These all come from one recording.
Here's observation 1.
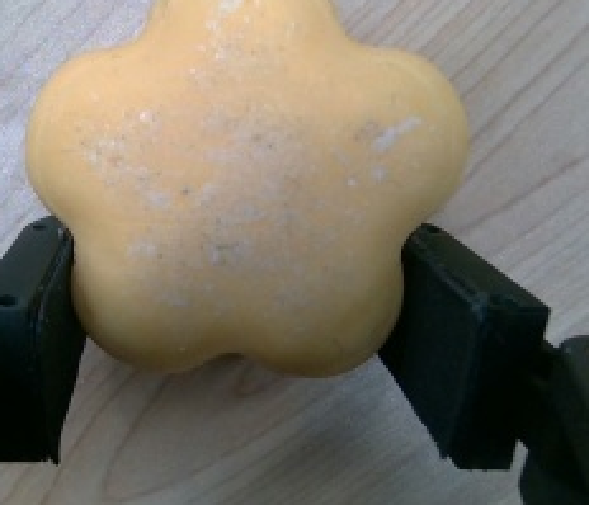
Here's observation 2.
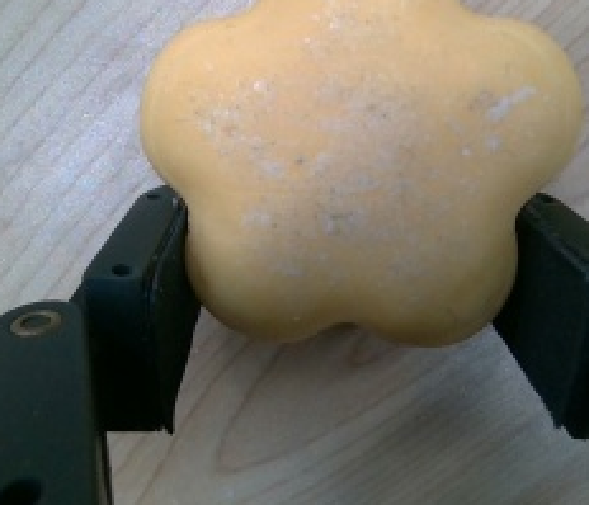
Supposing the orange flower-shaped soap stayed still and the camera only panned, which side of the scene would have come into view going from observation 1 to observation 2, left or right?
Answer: Left.
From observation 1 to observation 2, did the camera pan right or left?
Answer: Left.
